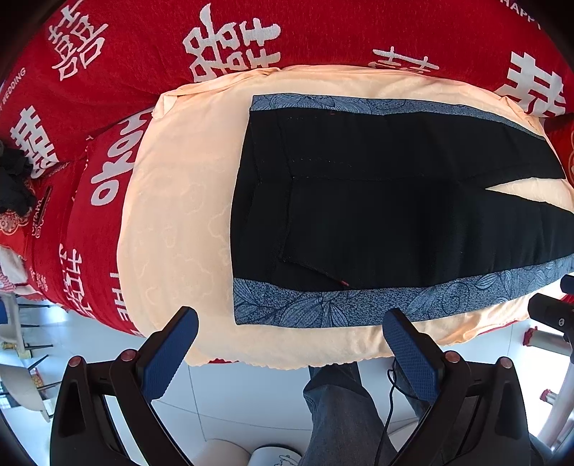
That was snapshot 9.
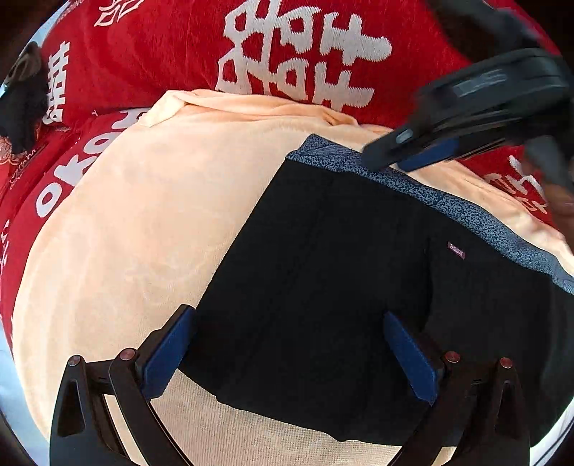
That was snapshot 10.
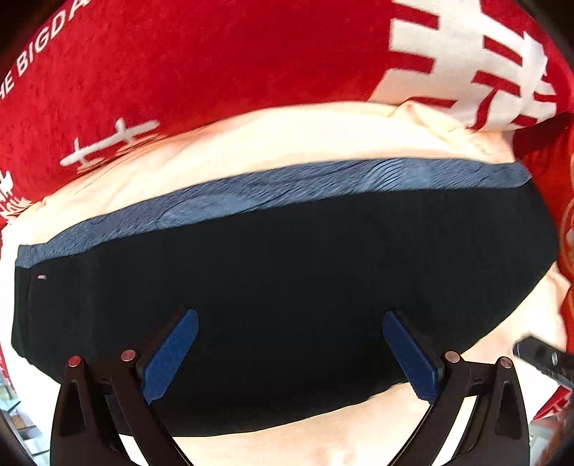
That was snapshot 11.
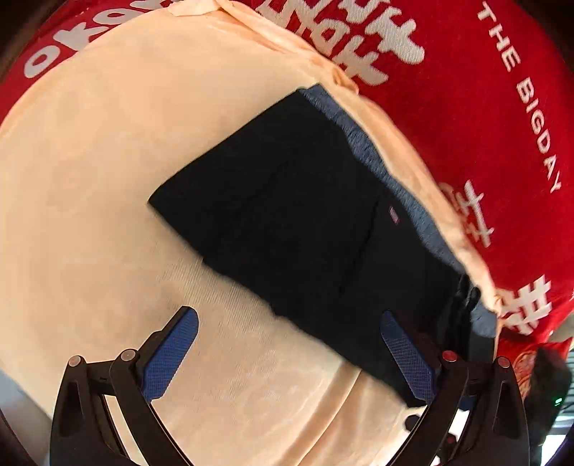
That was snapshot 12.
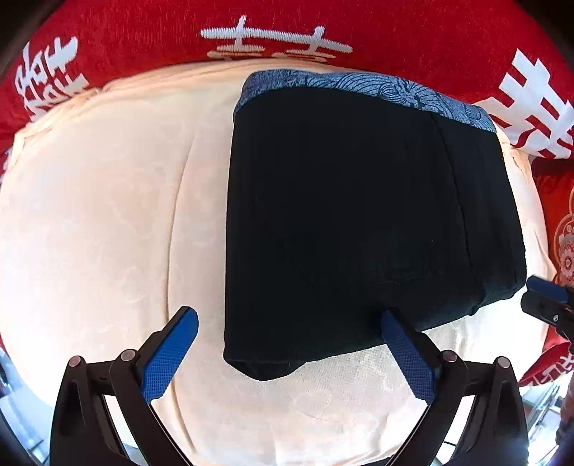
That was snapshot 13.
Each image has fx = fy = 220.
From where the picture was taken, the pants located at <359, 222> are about 116mm away.
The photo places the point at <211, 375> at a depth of 152mm.
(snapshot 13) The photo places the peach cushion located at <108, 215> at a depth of 163mm.
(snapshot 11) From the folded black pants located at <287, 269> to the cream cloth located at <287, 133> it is 127mm.
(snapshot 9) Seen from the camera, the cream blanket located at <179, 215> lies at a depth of 289mm.
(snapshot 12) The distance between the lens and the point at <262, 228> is 130mm.
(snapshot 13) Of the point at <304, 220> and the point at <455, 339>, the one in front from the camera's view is the point at <304, 220>.
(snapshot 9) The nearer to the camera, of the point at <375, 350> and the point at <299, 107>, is the point at <375, 350>.
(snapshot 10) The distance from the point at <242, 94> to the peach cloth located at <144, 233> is 185mm.
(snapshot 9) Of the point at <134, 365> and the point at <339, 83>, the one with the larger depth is the point at <339, 83>.
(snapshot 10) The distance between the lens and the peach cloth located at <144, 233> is 145mm.
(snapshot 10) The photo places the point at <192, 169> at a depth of 175mm.
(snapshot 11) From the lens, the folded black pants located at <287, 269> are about 147mm away.
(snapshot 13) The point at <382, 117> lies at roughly 126mm from the camera.
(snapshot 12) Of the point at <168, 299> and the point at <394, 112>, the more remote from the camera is the point at <394, 112>.
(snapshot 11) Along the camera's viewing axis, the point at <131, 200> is 191mm out.
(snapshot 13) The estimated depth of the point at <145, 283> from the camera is 162mm.
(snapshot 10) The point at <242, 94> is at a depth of 212mm.
